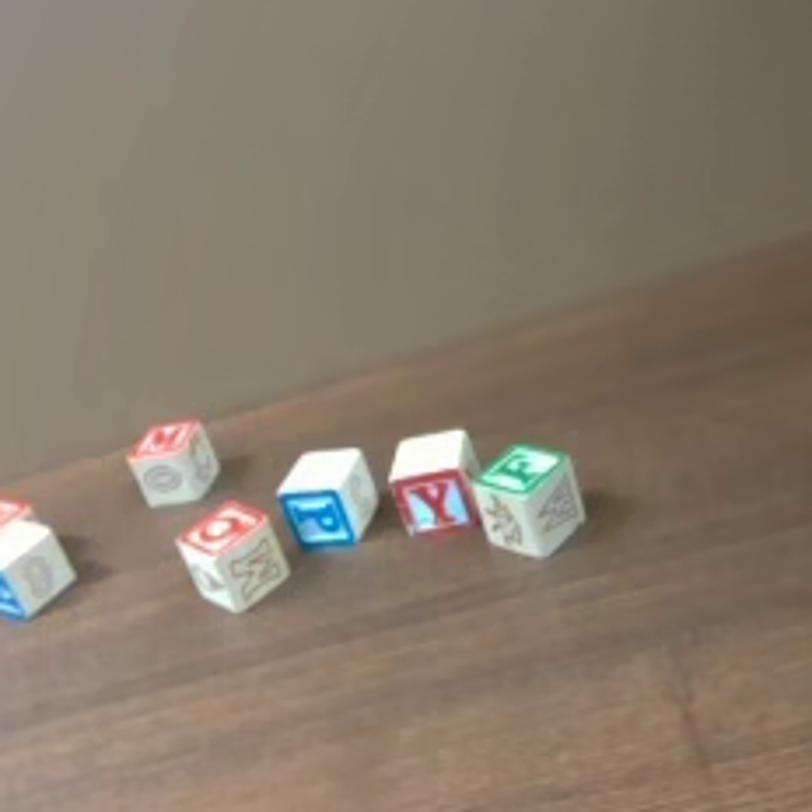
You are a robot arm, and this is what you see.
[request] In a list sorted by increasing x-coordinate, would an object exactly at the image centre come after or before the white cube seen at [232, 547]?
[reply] after
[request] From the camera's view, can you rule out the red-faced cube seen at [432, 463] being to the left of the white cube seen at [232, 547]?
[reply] yes
